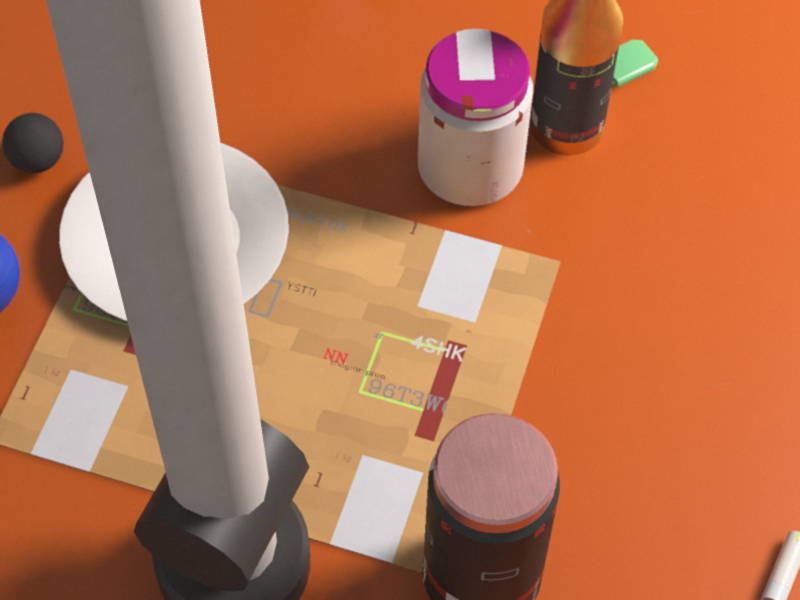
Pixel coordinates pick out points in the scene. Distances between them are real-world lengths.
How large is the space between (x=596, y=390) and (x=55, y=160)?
41.0 centimetres

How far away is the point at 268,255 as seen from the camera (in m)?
1.220

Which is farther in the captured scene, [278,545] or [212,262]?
[278,545]

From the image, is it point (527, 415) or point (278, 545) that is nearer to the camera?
point (278, 545)

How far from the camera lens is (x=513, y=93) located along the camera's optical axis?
3.848 ft

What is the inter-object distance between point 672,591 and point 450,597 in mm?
147

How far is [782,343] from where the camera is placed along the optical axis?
120.7 cm

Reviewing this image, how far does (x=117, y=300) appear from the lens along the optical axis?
1.201 meters

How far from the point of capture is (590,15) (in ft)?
3.842

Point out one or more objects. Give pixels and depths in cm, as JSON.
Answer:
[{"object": "plug", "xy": [633, 62], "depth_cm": 132.0}, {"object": "jar", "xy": [489, 510], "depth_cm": 96.9}]

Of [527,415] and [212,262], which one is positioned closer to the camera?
[212,262]

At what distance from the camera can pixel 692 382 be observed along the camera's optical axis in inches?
46.85

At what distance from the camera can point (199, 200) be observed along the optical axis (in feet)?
2.439

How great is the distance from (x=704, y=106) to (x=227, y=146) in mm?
350

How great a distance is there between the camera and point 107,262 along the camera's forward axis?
1223 millimetres

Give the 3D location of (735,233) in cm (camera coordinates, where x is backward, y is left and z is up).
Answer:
(-125.3, -23.5, 4.7)

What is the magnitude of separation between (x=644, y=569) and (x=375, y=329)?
242mm

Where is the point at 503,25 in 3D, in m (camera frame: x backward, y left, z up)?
(-1.349, -0.078, 0.207)
